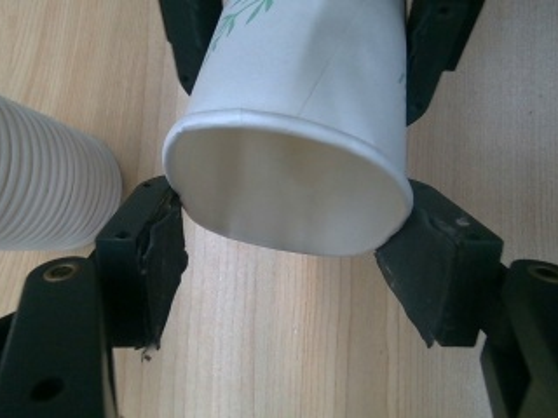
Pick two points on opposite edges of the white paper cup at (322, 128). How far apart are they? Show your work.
Physical span ≈ 4.8 cm
Endpoints: (173, 128), (405, 128)
Apparent span = 405 - 173 = 232 px
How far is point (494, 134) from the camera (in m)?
0.182
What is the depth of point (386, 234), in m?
0.091
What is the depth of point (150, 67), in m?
0.229
